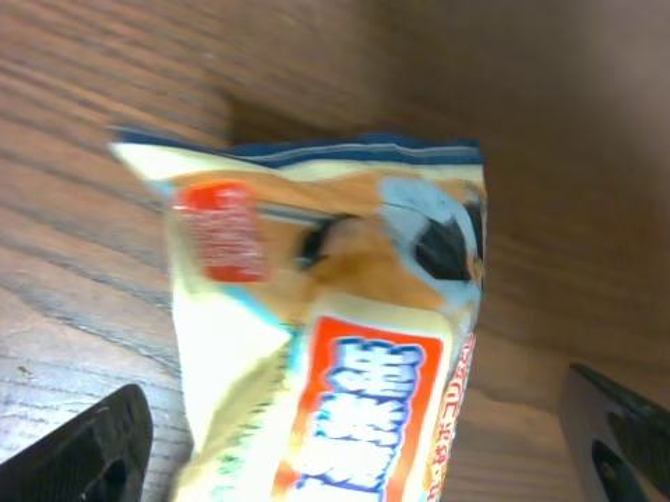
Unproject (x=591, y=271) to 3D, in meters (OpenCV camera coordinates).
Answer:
(0.119, 0.009, 0.207)

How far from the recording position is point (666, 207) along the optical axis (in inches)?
8.56

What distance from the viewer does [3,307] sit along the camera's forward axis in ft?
0.50

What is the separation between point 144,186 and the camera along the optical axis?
162mm

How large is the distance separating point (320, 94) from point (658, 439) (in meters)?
0.15

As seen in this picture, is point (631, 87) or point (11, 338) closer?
point (11, 338)

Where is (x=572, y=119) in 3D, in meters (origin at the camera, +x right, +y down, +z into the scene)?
(0.109, -0.060, 0.204)

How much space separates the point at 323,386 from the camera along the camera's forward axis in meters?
0.12

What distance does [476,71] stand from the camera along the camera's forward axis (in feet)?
0.63

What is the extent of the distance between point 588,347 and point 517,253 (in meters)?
0.06

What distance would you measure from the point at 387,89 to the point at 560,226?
10.0cm

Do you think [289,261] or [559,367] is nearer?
[289,261]

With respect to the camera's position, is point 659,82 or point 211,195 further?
point 659,82

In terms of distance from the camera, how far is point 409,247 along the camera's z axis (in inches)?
4.89

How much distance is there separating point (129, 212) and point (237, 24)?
80 mm

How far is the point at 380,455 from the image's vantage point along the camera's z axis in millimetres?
119

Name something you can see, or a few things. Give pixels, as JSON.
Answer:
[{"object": "packet", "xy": [334, 321]}]

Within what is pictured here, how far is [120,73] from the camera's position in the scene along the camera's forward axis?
159mm
